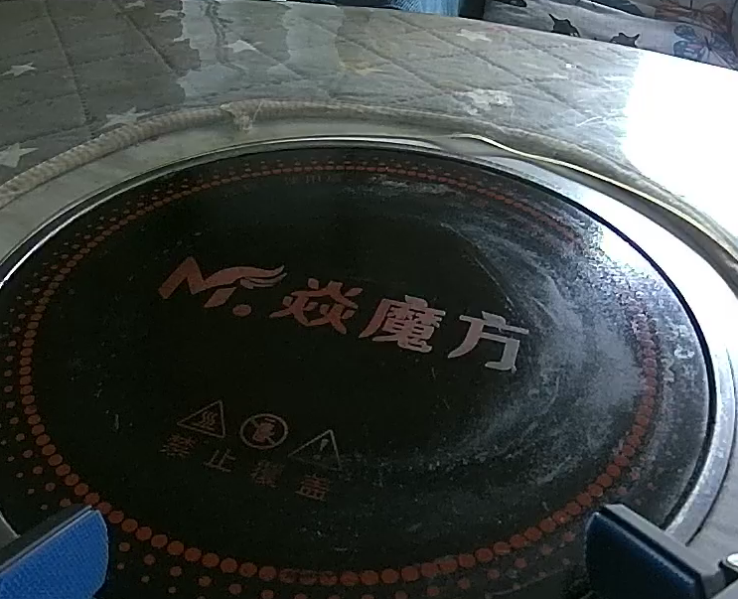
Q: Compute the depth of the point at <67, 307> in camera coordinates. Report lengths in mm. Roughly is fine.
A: 217
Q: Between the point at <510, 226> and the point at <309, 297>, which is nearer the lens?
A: point at <309, 297>
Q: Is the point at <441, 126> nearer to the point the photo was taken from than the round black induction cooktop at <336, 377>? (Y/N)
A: N
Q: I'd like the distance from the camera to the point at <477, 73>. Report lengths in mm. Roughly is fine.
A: 392
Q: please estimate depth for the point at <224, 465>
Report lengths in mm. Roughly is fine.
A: 169
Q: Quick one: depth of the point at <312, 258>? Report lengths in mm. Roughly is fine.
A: 241
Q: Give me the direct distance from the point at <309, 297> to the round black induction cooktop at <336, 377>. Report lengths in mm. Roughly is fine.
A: 37
